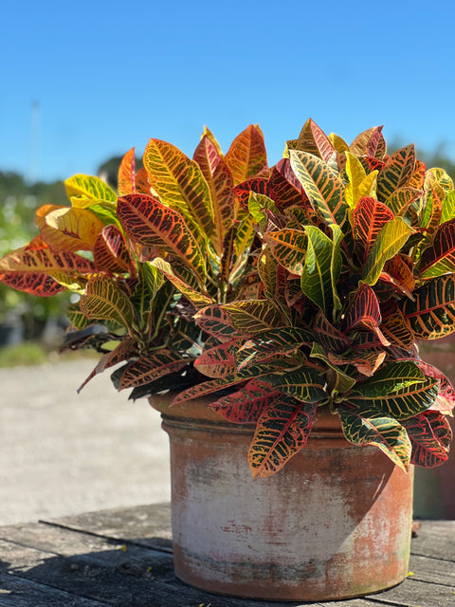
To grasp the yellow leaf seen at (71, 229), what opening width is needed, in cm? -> About 7 centimetres.
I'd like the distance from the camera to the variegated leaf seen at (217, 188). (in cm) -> Approximately 157 centimetres.
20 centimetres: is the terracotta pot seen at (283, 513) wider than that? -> yes
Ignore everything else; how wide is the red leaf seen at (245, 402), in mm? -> Best guess: 48 millimetres.
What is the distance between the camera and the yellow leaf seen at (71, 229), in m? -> It's about 1.57 metres away.
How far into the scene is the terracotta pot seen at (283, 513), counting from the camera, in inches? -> Maybe 58 inches.
